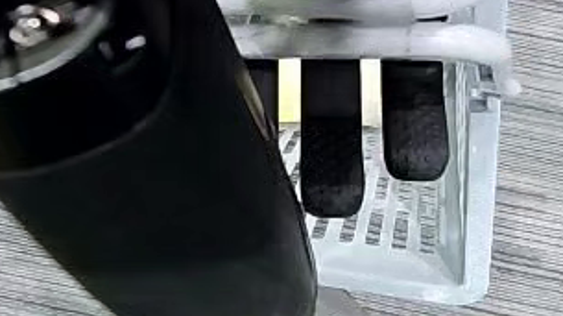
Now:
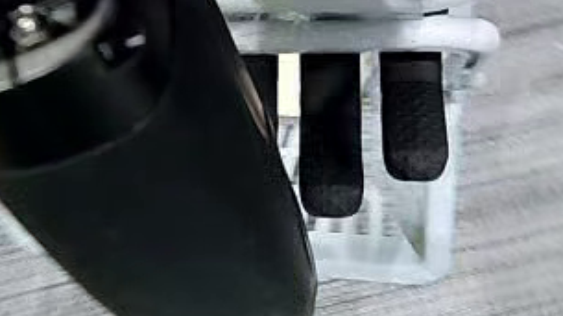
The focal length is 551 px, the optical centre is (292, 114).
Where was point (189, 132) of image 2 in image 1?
on the gripper
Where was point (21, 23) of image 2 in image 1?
on the gripper
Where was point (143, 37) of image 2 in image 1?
on the gripper
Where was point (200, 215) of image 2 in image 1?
on the gripper
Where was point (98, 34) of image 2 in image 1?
on the gripper
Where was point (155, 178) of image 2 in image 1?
on the gripper
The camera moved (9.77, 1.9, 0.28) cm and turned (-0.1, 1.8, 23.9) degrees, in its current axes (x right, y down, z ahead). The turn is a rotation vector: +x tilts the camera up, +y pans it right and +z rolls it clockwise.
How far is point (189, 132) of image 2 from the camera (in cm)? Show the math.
In image 1: it moves with the camera, so can't triangulate
Estimated depth ≈ 5.6 cm
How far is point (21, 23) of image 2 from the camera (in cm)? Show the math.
In image 1: it moves with the camera, so can't triangulate
Estimated depth ≈ 4.8 cm
